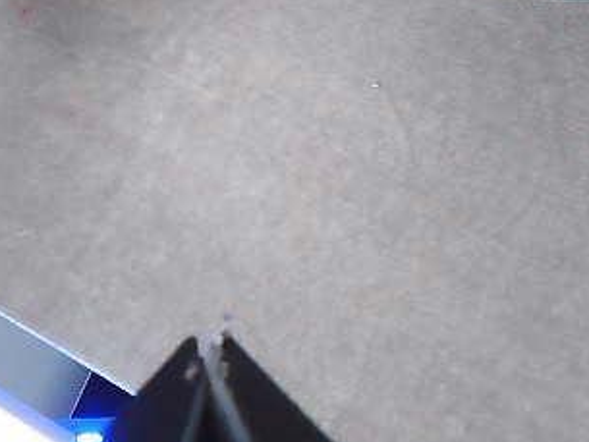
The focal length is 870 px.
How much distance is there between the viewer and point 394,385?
0.378 meters

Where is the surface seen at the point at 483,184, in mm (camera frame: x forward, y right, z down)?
(376, 79, -16)

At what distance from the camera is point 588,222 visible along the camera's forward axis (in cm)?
36.4

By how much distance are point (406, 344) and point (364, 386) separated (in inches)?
1.03

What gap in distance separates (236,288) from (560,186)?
0.479 feet

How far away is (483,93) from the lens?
0.380m

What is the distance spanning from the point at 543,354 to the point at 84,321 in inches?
8.28

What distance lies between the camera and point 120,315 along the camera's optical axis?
41.7 centimetres

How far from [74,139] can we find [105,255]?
0.205ft

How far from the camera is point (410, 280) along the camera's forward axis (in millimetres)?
381

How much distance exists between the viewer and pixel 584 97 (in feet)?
1.211

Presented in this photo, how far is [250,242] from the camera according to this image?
0.402 meters

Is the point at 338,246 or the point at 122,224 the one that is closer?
the point at 338,246

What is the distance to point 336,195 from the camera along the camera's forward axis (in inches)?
15.45

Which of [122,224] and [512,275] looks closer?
[512,275]

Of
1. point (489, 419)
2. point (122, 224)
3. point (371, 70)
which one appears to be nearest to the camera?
point (489, 419)

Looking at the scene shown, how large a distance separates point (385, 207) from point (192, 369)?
27.7 centimetres

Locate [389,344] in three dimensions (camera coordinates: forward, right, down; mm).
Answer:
(380, 40, 53)

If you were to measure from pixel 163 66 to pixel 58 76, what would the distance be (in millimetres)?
59

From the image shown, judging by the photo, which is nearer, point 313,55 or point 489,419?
point 489,419

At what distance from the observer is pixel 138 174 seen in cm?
42.1

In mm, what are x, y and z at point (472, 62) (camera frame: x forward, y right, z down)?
(383, 76, -68)

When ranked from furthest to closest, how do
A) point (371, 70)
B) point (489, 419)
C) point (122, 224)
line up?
point (122, 224), point (371, 70), point (489, 419)
